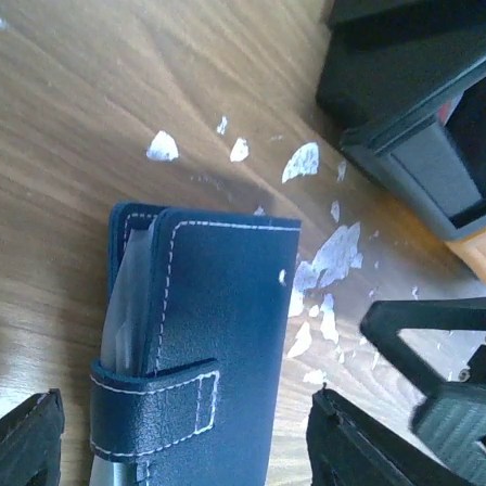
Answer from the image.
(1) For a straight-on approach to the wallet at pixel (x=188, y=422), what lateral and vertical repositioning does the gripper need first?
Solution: 1 mm to the right and 16 mm down.
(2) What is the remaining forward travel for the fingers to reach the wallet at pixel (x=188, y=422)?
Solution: That'd be 14 mm.
